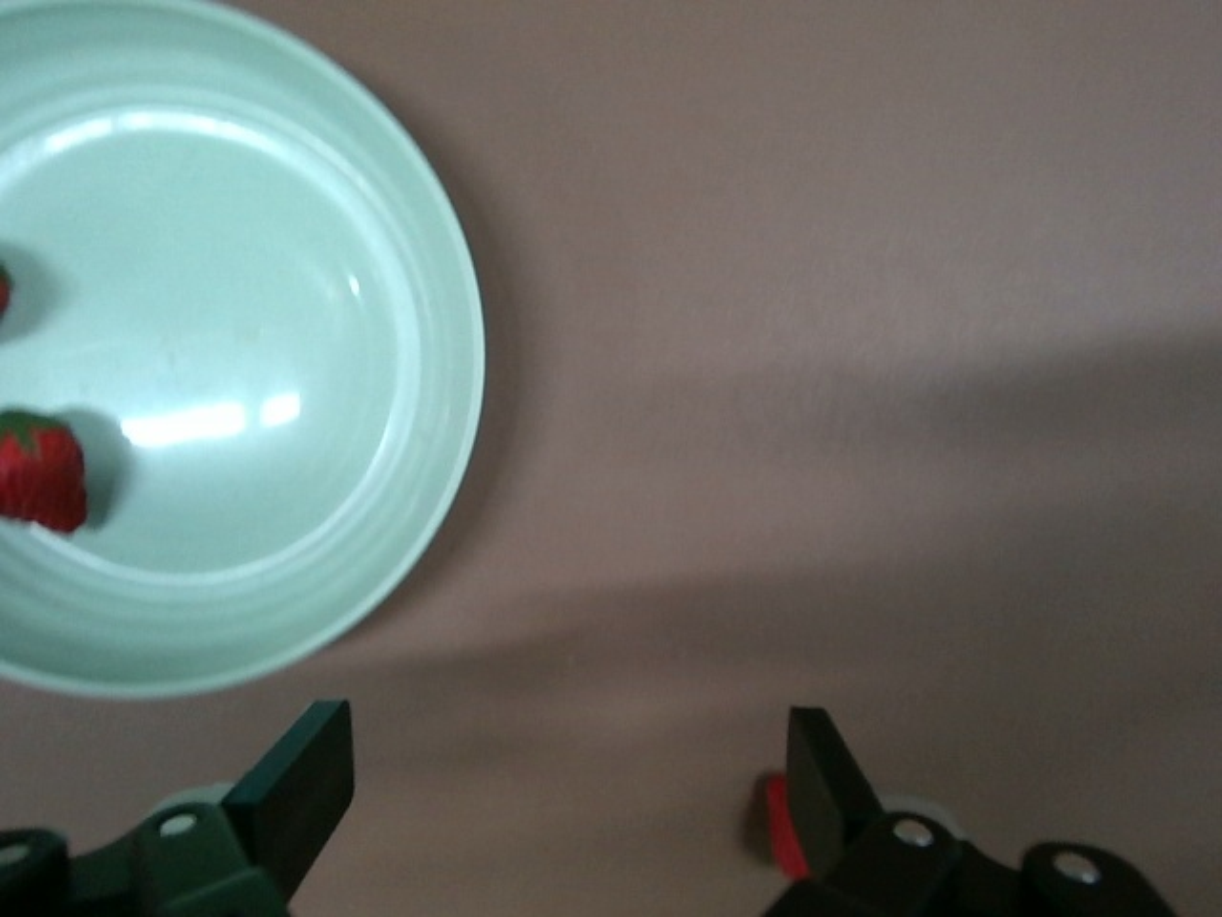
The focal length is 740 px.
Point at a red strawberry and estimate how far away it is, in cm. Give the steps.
Pixel: (41, 449)
Endpoints: (43, 417), (43, 524)
Size in pixels = 524 - 417 = 107 px
True size ~ 3.1 cm
Distance from the camera = focal length * true size / size in pixels = 740 * 3.1 / 107 = 21.4 cm
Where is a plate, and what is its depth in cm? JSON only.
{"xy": [243, 314], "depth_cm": 23.1}
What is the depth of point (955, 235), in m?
0.254
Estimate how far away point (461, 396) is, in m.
0.220
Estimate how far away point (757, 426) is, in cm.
25.2
